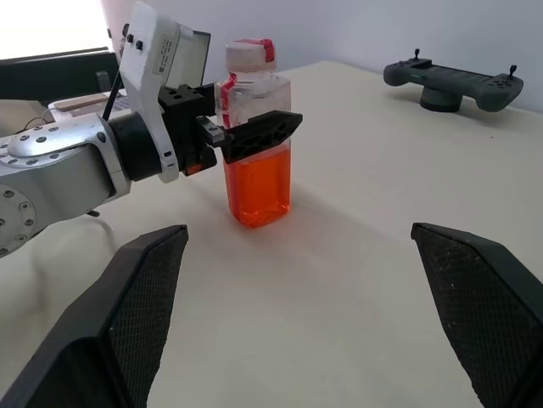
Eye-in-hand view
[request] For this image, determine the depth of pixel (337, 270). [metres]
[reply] 0.275
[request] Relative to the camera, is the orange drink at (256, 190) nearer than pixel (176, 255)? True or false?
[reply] false
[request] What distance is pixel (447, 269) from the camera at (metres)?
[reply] 0.085
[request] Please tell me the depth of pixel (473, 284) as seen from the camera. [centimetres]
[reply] 7.5
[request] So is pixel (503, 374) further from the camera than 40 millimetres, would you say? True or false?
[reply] true
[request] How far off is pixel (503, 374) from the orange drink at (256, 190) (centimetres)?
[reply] 25.6
